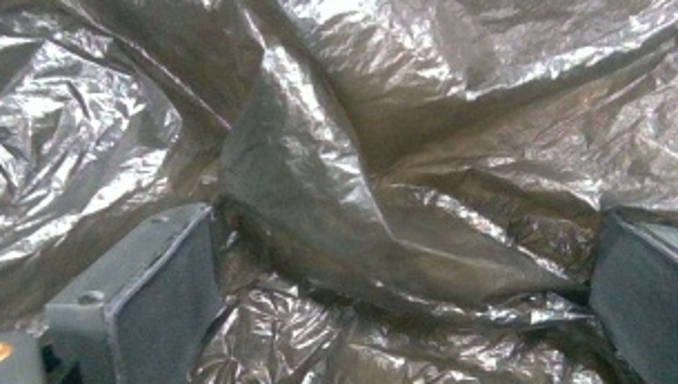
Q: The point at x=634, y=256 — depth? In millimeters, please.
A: Looks like 80 millimeters.
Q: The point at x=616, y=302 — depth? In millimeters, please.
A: Looks like 84 millimeters.
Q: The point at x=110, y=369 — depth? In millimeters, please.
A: Looks like 65 millimeters.
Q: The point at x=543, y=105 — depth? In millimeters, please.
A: Looks like 90 millimeters.
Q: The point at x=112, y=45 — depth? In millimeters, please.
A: Looks like 116 millimeters.
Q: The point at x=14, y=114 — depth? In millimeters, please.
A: Looks like 105 millimeters.
